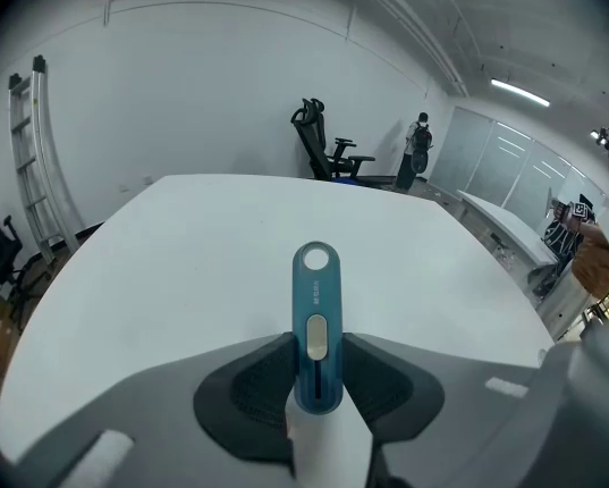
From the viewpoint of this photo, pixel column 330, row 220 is 26.0 centimetres away.
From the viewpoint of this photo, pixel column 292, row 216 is 25.6 centimetres away.
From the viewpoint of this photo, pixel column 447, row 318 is 14.3 centimetres away.
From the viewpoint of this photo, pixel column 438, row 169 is 315.8 centimetres away.
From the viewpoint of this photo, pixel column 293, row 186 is 34.5 centimetres away.
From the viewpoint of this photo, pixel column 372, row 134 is 211.0 centimetres away.
